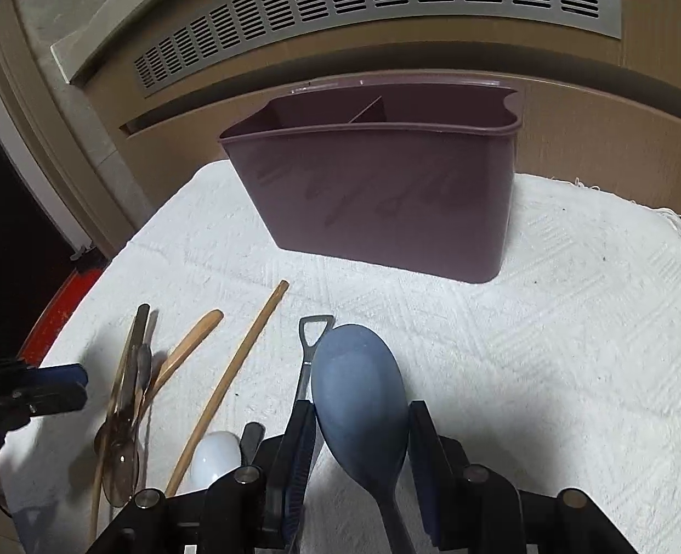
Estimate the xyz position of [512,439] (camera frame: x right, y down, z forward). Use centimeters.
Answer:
(8.2, 7.5, 13.2)

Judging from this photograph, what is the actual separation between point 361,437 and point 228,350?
0.145m

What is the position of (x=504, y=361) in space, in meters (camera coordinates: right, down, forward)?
(0.088, 0.043, 0.161)

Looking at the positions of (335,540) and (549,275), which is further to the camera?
(549,275)

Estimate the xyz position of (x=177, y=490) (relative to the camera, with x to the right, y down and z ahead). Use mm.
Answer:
(-100, 122, 154)

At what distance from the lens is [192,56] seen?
33.3 centimetres

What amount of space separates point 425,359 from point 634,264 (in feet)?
0.569

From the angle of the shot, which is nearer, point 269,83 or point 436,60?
point 436,60

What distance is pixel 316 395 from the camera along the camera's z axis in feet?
0.367

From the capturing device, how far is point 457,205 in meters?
0.165

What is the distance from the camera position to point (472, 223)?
16.8 cm

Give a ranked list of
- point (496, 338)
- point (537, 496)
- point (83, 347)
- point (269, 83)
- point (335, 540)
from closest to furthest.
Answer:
1. point (537, 496)
2. point (335, 540)
3. point (496, 338)
4. point (83, 347)
5. point (269, 83)

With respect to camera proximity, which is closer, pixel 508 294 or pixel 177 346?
pixel 508 294

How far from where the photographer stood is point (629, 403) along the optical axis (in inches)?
4.67

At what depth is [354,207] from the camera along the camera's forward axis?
0.657 ft

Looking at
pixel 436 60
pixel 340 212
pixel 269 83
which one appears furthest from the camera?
pixel 269 83

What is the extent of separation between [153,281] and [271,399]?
20.1 cm

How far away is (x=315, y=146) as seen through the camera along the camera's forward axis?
176mm

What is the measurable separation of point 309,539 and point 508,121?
22.6cm

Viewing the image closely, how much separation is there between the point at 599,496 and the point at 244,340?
0.226m

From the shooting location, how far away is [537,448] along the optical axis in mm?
124

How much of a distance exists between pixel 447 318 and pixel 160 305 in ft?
0.786

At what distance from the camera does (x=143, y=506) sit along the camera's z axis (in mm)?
55
